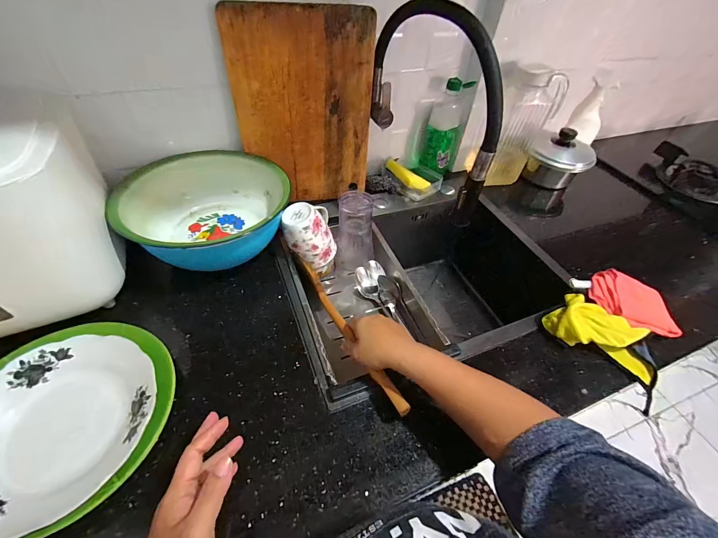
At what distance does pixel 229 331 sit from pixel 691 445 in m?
1.85

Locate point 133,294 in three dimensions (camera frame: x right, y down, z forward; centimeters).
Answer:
(-36.8, 4.1, 52.7)

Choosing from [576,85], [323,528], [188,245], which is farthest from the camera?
[576,85]

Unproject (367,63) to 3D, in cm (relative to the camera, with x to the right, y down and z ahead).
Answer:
(1.6, -36.5, 57.3)

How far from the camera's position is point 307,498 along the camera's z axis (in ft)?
1.20

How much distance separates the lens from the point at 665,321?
54.3cm

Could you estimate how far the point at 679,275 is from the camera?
0.78 metres

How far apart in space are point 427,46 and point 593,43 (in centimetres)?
41.4

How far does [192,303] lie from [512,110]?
0.77 m

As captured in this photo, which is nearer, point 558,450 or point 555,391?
point 558,450

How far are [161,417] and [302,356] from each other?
183mm

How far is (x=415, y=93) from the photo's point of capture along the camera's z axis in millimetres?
738

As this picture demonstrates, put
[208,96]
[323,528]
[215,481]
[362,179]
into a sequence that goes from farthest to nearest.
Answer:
[362,179], [208,96], [323,528], [215,481]

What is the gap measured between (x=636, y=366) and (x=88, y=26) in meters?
0.97

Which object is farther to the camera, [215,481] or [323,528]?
[323,528]

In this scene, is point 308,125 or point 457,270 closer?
point 308,125

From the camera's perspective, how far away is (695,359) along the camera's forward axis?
5.443ft

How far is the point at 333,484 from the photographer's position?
377mm

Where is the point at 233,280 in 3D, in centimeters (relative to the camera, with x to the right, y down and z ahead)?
(-22.5, 2.1, 57.6)

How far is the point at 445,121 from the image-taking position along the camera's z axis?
74.3 cm

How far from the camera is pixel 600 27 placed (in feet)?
2.39

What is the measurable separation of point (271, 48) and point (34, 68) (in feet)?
1.09

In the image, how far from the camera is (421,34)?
2.151 feet
